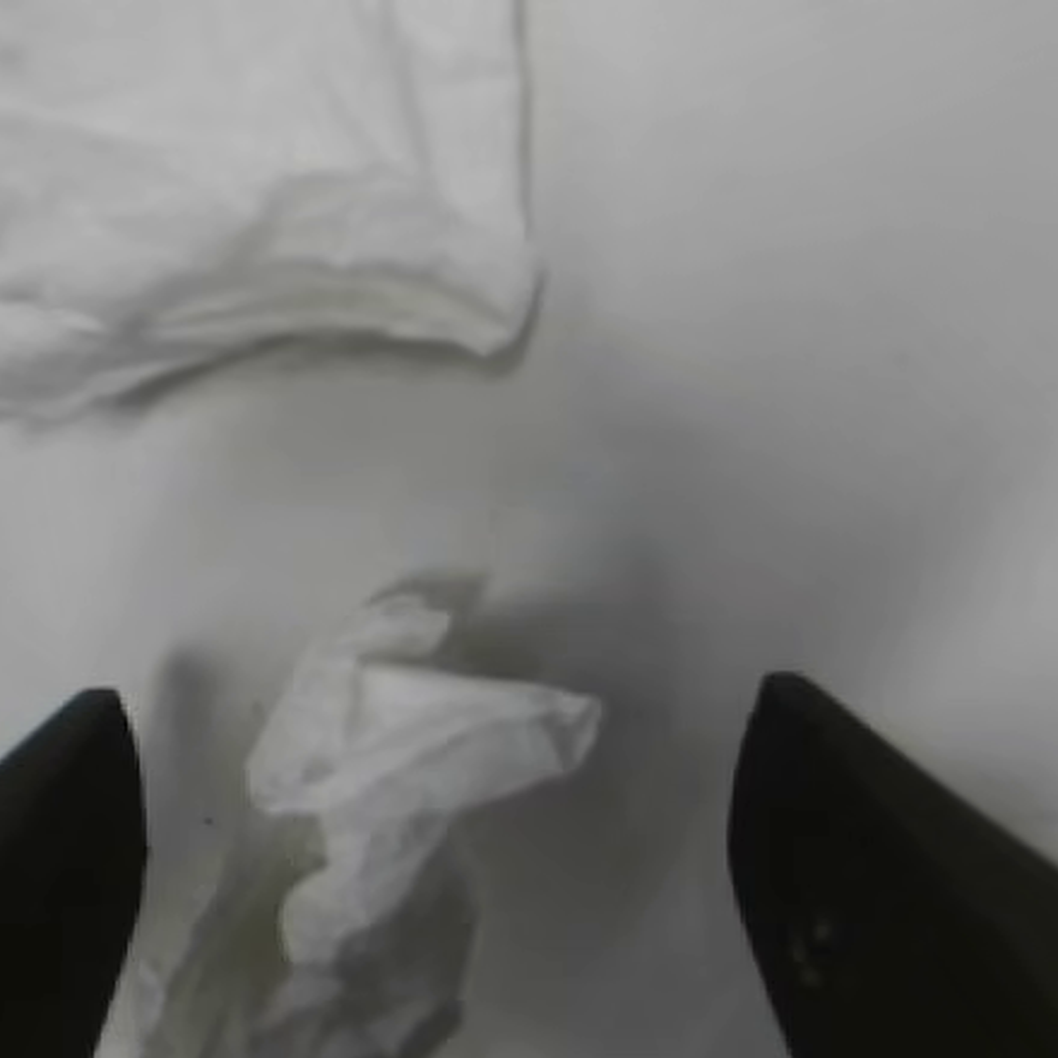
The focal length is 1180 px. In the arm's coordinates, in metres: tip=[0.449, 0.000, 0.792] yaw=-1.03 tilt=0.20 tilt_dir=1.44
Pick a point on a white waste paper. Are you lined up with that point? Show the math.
White waste paper: pixel (119, 193)
Going straight down, the gripper lands at: (441, 781)
Gap right in the picture ≈ -0.028 m
Gap up in the picture ≈ 0.059 m
Picture right, in the arm's axes = (cos(yaw), sin(yaw)) = (cos(-1.03), sin(-1.03)) = (0.515, -0.857)
Picture up, in the arm's axes = (-sin(yaw), cos(yaw)) = (0.857, 0.515)
Move = gap right × picture right + gap up × picture up = -0.028 × (0.515, -0.857) + 0.059 × (0.857, 0.515) = (0.036, 0.054) m
Target = tip + move = (0.449, 0.000) + (0.036, 0.054) = (0.485, 0.054) m
Length of the move = √(0.036² + 0.054²) = 0.065 m
Lined up (within 0.02 m)? 0.065 ≥ 0.02, so no
